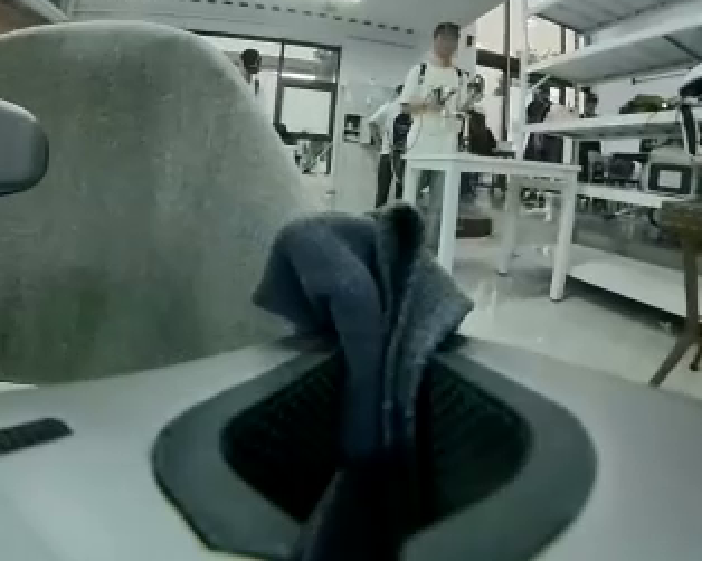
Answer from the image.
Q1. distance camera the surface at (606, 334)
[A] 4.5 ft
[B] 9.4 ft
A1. A

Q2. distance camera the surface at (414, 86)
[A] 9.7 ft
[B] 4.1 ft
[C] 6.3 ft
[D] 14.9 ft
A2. C

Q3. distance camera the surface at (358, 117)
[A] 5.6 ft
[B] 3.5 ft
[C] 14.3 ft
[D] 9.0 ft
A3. C

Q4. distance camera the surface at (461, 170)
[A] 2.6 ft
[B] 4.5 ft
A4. B

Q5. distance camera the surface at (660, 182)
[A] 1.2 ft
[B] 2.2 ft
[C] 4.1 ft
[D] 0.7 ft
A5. C

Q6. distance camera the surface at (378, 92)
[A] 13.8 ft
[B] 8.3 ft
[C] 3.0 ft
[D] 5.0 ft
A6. A

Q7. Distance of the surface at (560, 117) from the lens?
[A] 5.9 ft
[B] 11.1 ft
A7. A

